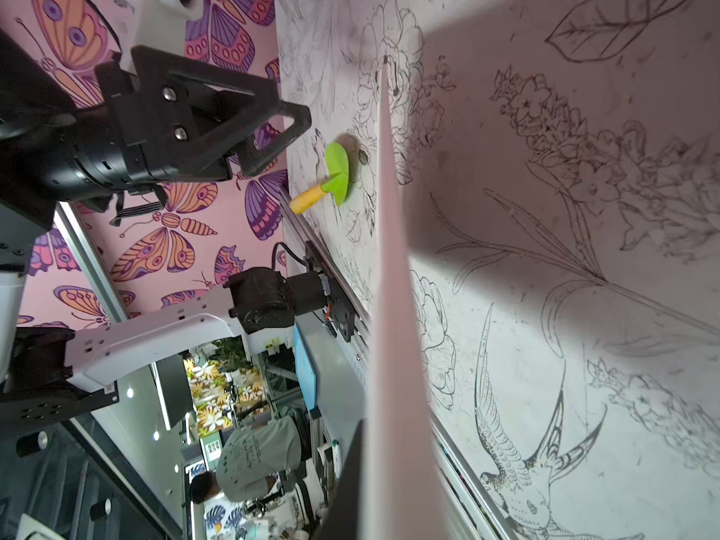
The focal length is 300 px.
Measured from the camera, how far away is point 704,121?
0.097m

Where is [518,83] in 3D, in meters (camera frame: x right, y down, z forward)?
(0.084, -0.092, 0.154)

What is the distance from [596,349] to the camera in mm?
147

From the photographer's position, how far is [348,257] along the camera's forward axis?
0.431 metres

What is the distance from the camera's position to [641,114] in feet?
0.366

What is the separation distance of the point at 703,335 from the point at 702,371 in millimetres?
14

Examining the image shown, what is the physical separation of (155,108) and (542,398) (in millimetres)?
287

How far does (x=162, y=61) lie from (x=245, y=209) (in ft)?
1.902

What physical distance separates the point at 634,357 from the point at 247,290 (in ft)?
1.460

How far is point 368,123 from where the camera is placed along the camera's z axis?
305 mm

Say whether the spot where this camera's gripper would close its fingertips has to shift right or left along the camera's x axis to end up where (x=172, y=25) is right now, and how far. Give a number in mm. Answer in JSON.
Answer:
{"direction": "left", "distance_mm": 140}

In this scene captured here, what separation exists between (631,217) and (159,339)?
0.484m

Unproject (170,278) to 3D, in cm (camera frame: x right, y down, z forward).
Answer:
(-44.5, 1.7, 74.8)

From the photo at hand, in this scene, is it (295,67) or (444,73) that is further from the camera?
(295,67)

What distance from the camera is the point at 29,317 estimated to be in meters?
0.665

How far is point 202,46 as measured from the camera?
1.781ft

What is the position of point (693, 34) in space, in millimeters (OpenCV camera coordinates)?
(114, -75, 95)

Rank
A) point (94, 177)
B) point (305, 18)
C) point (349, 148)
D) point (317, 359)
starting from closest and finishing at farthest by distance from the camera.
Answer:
point (94, 177)
point (349, 148)
point (305, 18)
point (317, 359)

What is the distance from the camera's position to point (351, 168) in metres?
0.362

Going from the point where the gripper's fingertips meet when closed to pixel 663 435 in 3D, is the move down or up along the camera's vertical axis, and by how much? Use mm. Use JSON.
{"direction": "down", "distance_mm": 20}

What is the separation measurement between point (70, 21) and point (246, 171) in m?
0.462

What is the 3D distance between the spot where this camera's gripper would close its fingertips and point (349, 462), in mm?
24

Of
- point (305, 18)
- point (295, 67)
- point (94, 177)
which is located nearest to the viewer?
point (94, 177)

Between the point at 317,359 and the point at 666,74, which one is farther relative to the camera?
the point at 317,359

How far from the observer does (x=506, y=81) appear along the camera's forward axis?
6.30 inches

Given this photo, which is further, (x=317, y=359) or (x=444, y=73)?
(x=317, y=359)

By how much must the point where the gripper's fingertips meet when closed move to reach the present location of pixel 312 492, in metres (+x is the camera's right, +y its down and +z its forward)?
(-0.182, 0.723, 1.062)
